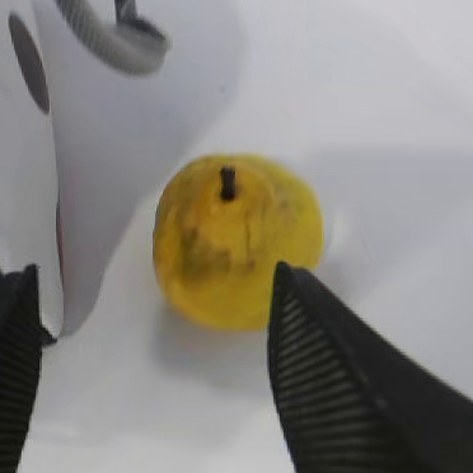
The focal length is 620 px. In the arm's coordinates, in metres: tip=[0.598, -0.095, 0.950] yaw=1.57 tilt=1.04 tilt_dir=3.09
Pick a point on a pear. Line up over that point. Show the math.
Pear: pixel (235, 238)
Spot straight below the gripper: (121, 460)
Gap right in the picture ≈ 0.036 m
Gap up in the picture ≈ 0.055 m
Picture right, in the arm's axes = (cos(yaw), sin(yaw)) = (cos(1.57), sin(1.57)) = (0.001, 1.000)
Picture up, in the arm's axes = (-sin(yaw), cos(yaw)) = (-1.000, 0.001)
Move = gap right × picture right + gap up × picture up = 0.036 × (0.001, 1.000) + 0.055 × (-1.000, 0.001) = (-0.055, 0.036) m
New position = tip + move = (0.598, -0.095) + (-0.055, 0.036) = (0.543, -0.059) m
Length of the move = √((-0.055)² + 0.036²) = 0.066 m
Lined up before the move (within 0.02 m)? 0.066 ≥ 0.02, so no
